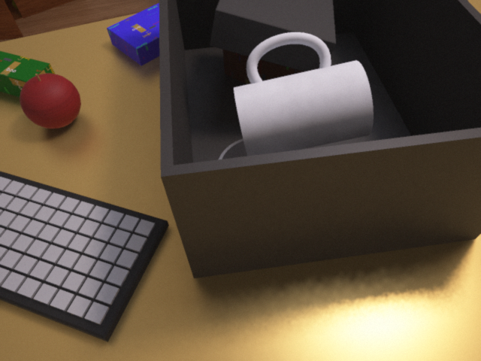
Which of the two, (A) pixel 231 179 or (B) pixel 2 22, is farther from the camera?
(B) pixel 2 22

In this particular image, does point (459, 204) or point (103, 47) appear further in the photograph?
point (103, 47)

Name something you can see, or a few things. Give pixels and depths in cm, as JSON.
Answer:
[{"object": "mug", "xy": [303, 102], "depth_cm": 32.0}]

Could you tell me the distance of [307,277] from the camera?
0.384m

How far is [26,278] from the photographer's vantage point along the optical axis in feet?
1.239

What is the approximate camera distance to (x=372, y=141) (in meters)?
0.264

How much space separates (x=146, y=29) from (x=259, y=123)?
0.381 meters

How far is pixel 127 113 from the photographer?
537 millimetres

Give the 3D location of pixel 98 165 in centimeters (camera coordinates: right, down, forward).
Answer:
(-17.9, -1.9, 48.1)

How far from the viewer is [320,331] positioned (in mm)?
352

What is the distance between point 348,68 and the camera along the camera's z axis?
1.072 feet

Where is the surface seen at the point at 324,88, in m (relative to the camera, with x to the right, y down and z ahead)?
(0.071, -0.078, 0.320)

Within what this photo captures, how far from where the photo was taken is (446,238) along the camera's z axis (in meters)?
0.391

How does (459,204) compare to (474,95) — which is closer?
(459,204)

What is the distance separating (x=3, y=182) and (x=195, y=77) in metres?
0.294

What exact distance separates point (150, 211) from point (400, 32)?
38.4cm

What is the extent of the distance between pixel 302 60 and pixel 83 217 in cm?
30.1

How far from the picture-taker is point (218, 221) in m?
0.306
